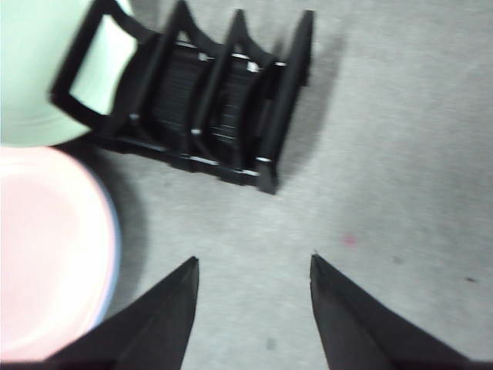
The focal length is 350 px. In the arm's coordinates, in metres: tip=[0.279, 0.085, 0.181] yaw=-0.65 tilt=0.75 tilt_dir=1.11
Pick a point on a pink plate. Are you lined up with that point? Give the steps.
Pink plate: pixel (46, 247)
Spot straight below the gripper: (285, 293)
Gap right in the picture ≈ -0.201 m
Gap up in the picture ≈ 0.036 m
Picture right, in the arm's axes = (cos(yaw), sin(yaw)) = (cos(-0.65), sin(-0.65)) = (0.796, -0.605)
Picture up, in the arm's axes = (-sin(yaw), cos(yaw)) = (0.605, 0.796)
Move = gap right · picture right + gap up · picture up = -0.201 · (0.796, -0.605) + 0.036 · (0.605, 0.796) = (-0.138, 0.150) m
New position = tip + move = (0.279, 0.085) + (-0.138, 0.150) = (0.141, 0.235) m
Length of the move = √((-0.138)² + 0.150²) = 0.204 m
Lined up (within 0.02 m)? 0.204 ≥ 0.02, so no
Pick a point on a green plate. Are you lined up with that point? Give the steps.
Green plate: pixel (38, 76)
Spot straight below the gripper: (285, 293)
Gap right in the picture ≈ -0.206 m
Gap up in the picture ≈ 0.175 m
Picture right, in the arm's axes = (cos(yaw), sin(yaw)) = (cos(-0.65), sin(-0.65)) = (0.796, -0.605)
Picture up, in the arm's axes = (-sin(yaw), cos(yaw)) = (0.605, 0.796)
Move = gap right · picture right + gap up · picture up = -0.206 · (0.796, -0.605) + 0.175 · (0.605, 0.796) = (-0.058, 0.264) m
New position = tip + move = (0.279, 0.085) + (-0.058, 0.264) = (0.221, 0.349) m
Length of the move = √((-0.058)² + 0.264²) = 0.270 m
Lined up (within 0.02 m)? 0.270 ≥ 0.02, so no
